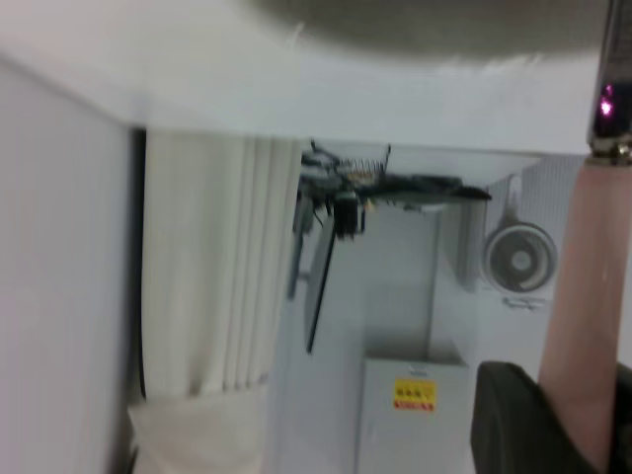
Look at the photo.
est. distance point (x=469, y=76) to point (x=34, y=217) (centimeters): 34.4
more remote of point (x=285, y=266) and point (x=534, y=297): point (x=534, y=297)
point (x=113, y=322) to point (x=582, y=39) straight line (centimeters): 54.5
nearer to lens (point (x=34, y=217) / point (x=582, y=39)): point (x=582, y=39)
